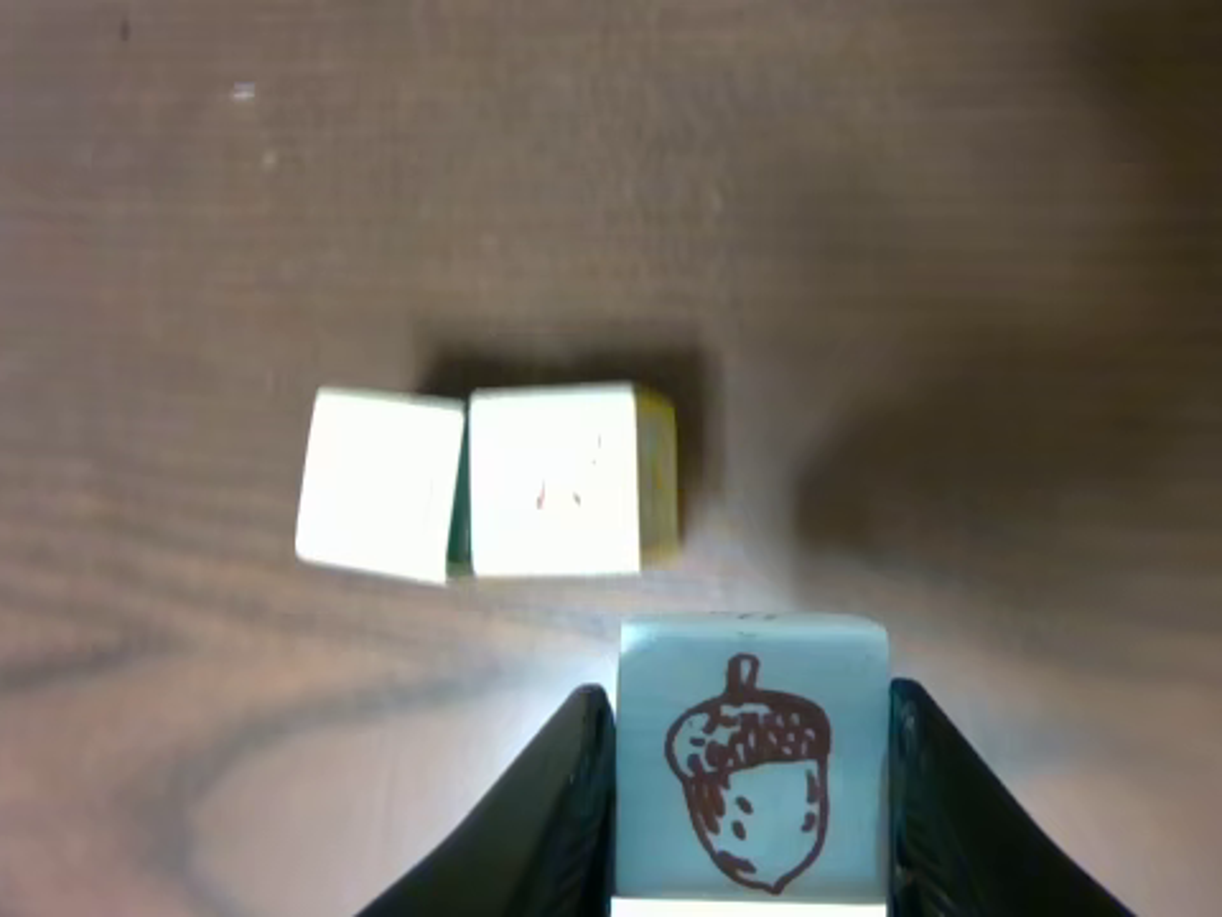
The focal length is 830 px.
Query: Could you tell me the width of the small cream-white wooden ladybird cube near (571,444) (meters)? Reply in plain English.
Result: A gripper closing on the small cream-white wooden ladybird cube near (571,444) needs an opening of about 0.038 m.
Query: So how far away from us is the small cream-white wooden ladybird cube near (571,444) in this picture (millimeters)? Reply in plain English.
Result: From the viewpoint of this photo, the small cream-white wooden ladybird cube near (571,444) is 141 mm away.
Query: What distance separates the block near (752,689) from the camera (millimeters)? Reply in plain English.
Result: The depth of the block near (752,689) is 84 mm.
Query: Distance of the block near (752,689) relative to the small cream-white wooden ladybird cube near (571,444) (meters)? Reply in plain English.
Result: The actual distance between the small cream-white wooden ladybird cube near (571,444) and the block near (752,689) is close to 0.069 m.
